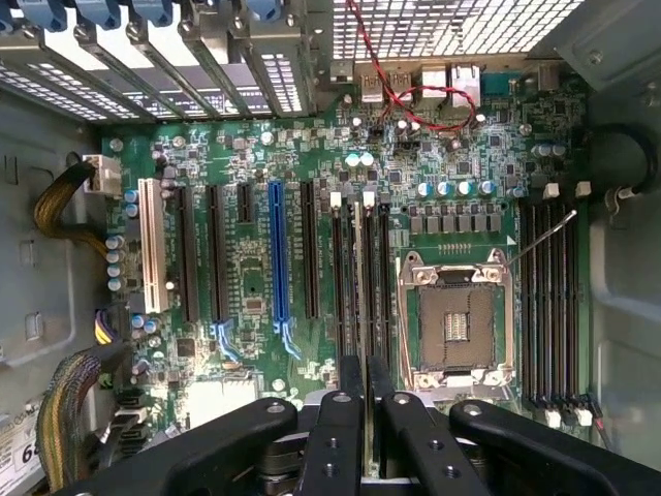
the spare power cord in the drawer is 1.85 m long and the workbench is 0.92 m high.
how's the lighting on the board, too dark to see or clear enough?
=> it's lit well enough to see the board clearly, with bright light showing through the vents.
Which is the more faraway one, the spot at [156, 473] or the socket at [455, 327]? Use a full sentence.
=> Looking at the spot at [156, 473] and the socket at [455, 327], the one further back is the socket at [455, 327].
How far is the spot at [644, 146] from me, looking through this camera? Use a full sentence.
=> In this image, the depth of the spot at [644, 146] is roughly 21.5 centimetres.
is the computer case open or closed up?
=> open
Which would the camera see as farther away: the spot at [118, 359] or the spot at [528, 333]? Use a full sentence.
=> Measured from the camera, the farther of the spot at [118, 359] and the spot at [528, 333] is the spot at [528, 333].
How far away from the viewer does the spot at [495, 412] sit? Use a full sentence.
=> The spot at [495, 412] has a depth from the camera of 10.2 centimetres.
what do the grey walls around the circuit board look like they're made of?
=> metal
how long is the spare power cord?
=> the spare power cord is 1.85 m long.
